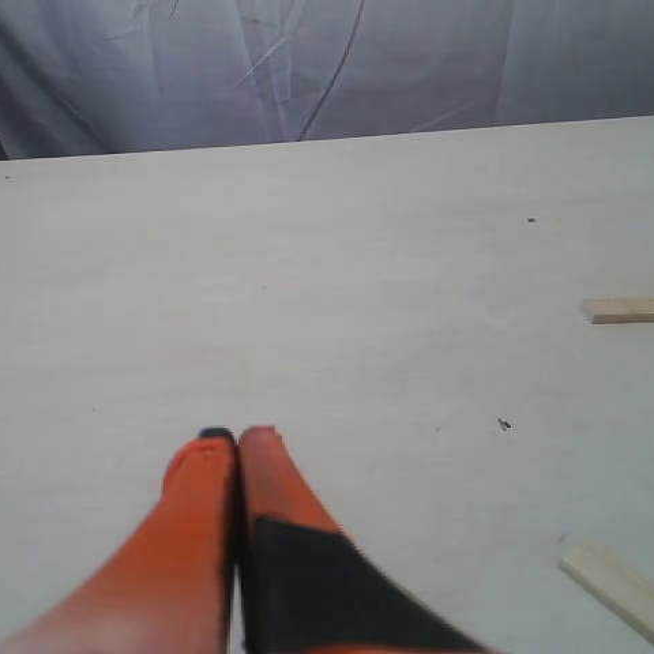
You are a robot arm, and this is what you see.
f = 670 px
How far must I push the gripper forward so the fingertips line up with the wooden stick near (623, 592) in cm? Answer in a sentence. The along-axis distance from the fingertips to the wooden stick near (623, 592) works out to 11.2 cm.
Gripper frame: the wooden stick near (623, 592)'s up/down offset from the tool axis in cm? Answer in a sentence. Relative to where the jaws point in the wrist view, the wooden stick near (623, 592) is 13.5 cm down.
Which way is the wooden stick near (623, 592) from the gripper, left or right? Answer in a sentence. To center on the wooden stick near (623, 592), the arm must translate right.
